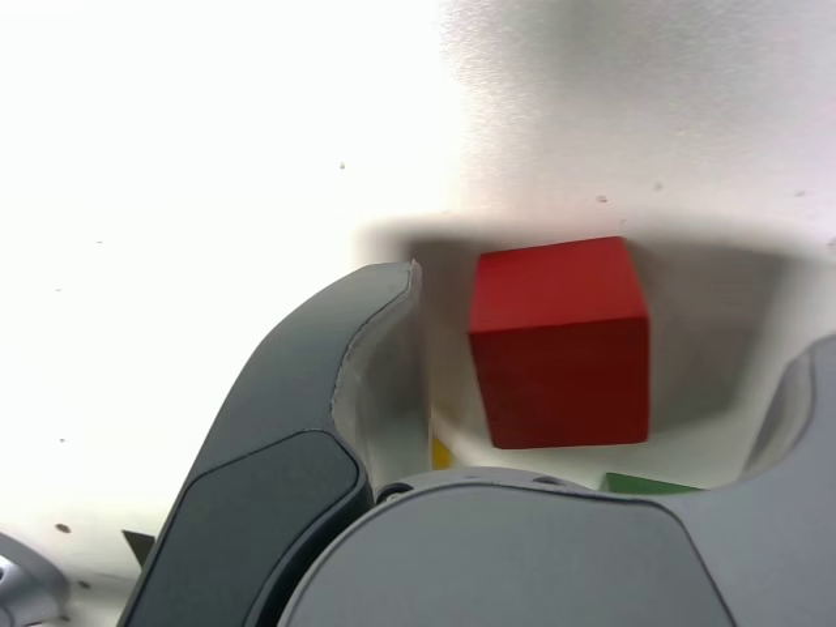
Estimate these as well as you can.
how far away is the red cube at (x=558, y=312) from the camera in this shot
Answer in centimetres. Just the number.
11.6

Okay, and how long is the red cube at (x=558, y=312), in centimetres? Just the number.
5.4

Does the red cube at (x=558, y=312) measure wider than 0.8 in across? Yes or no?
yes

